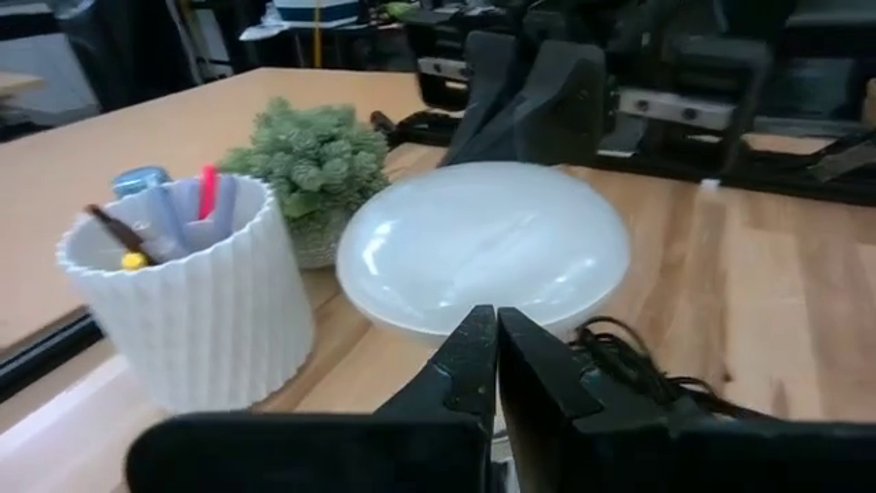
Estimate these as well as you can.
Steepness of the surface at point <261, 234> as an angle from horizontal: 87°
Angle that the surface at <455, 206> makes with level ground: 14°
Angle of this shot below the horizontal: 34°
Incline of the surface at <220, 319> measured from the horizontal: 87°
